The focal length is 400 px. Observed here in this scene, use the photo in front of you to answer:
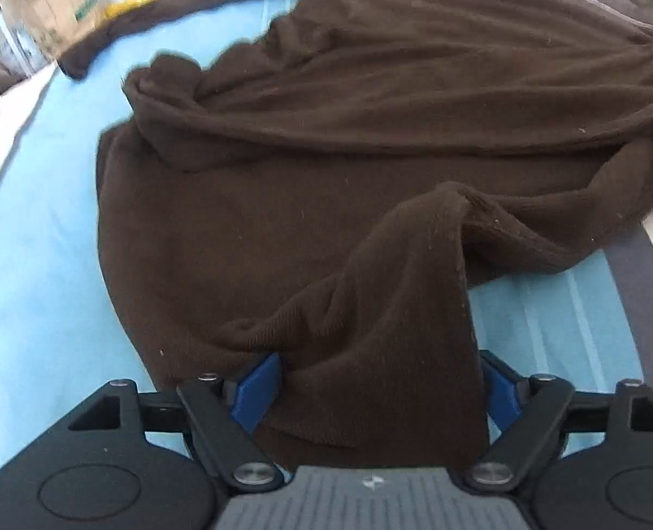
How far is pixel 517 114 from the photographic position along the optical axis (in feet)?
0.66

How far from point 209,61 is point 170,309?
10.30 inches

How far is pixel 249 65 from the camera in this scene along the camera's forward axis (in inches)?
10.85

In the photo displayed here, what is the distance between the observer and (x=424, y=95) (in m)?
0.22

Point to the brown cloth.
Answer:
(402, 307)

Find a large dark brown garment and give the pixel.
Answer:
[365,144]

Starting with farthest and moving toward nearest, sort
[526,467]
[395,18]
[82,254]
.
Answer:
[395,18], [82,254], [526,467]

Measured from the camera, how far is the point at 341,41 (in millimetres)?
277

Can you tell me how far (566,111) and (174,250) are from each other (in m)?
0.23

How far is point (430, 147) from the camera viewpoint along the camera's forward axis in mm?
203

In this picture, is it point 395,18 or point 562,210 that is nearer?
point 562,210

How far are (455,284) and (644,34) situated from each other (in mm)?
350

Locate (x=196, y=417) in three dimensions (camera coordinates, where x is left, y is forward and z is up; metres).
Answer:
(0.029, 0.081, -0.033)

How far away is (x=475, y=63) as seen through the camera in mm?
231

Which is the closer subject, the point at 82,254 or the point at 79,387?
the point at 79,387

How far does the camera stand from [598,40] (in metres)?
0.24

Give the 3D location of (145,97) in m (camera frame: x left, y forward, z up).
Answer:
(0.118, 0.224, 0.106)

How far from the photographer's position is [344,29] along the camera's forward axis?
282 mm

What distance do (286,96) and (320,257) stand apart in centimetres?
12.3
